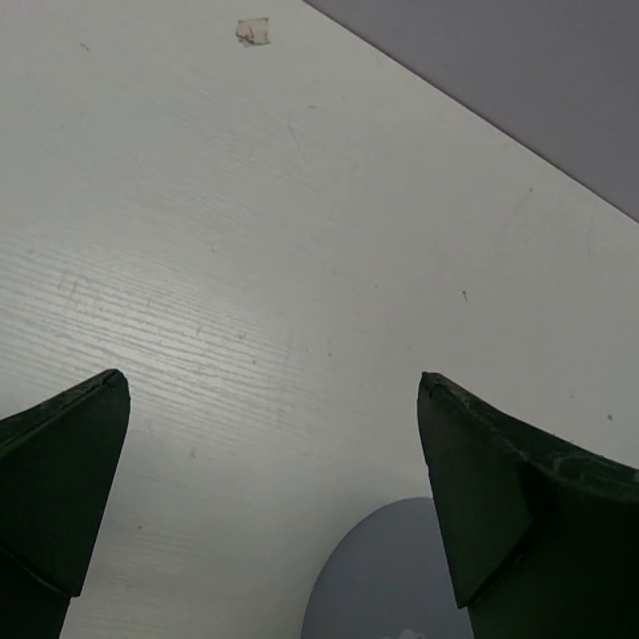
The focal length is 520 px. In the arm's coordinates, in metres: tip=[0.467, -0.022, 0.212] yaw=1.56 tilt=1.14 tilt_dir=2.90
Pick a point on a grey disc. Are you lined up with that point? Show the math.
Grey disc: at (384, 586)
Where the gripper would land if lowered straight down: (141, 407)
Offset right in the picture: about 0.129 m
Offset up in the picture: about -0.101 m
Picture right, in the arm's axes = (cos(yaw), sin(yaw)) = (cos(1.56), sin(1.56)) = (0.011, 1.000)
Picture up, in the arm's axes = (-sin(yaw), cos(yaw)) = (-1.000, 0.011)
Move = offset right * picture right + offset up * picture up = 0.129 * (0.011, 1.000) + (-0.101) * (-1.000, 0.011) = (0.102, 0.128) m
Goal = tip + move = (0.467, -0.022) + (0.102, 0.128) = (0.569, 0.106) m
Length of the move = sqrt(0.102^2 + 0.128^2) = 0.164 m
Lined up (within 0.02 m)? 0.164 >= 0.02, so no
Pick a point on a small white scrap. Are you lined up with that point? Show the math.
Small white scrap: at (250, 32)
Where the gripper would land if lowered straight down: (141, 407)
Offset right in the picture: about 0.058 m
Offset up in the picture: about 0.275 m
Picture right, in the arm's axes = (cos(yaw), sin(yaw)) = (cos(1.56), sin(1.56)) = (0.011, 1.000)
Picture up, in the arm's axes = (-sin(yaw), cos(yaw)) = (-1.000, 0.011)
Move = offset right * picture right + offset up * picture up = 0.058 * (0.011, 1.000) + 0.275 * (-1.000, 0.011) = (-0.274, 0.061) m
Goal = tip + move = (0.467, -0.022) + (-0.274, 0.061) = (0.193, 0.039) m
Length of the move = sqrt((-0.274)^2 + 0.061^2) = 0.281 m
Lined up (within 0.02 m)? 0.281 >= 0.02, so no
